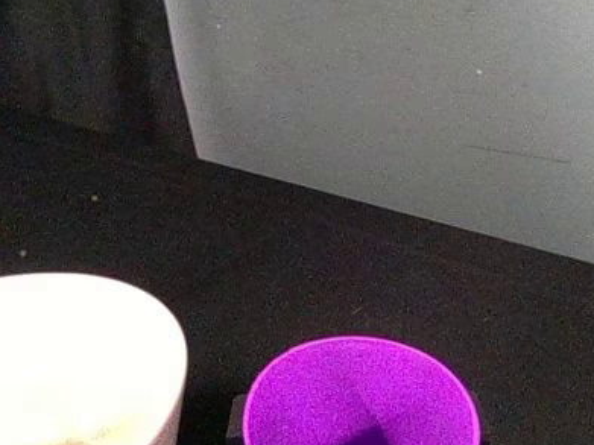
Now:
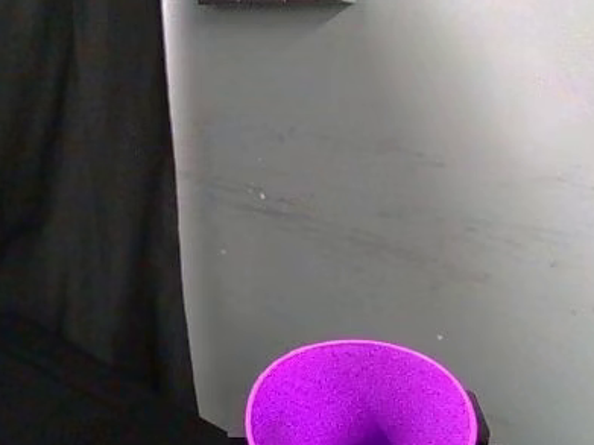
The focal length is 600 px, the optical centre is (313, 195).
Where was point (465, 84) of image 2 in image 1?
out of view
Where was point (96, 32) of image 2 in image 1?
out of view
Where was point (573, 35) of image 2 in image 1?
out of view
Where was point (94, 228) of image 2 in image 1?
[65, 2]
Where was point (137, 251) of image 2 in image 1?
[118, 27]
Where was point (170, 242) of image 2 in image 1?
[155, 11]
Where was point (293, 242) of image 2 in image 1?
out of view
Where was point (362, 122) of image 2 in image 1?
out of view
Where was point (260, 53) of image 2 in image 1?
out of view
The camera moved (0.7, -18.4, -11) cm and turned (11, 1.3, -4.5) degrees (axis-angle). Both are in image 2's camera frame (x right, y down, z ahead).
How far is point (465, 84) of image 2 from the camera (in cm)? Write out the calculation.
Same point in image 1: out of view, so can't triangulate
Depth ≈ 72.4 cm
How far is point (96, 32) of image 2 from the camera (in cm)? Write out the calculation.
Same point in image 1: out of view, so can't triangulate
Depth ≈ 90.2 cm
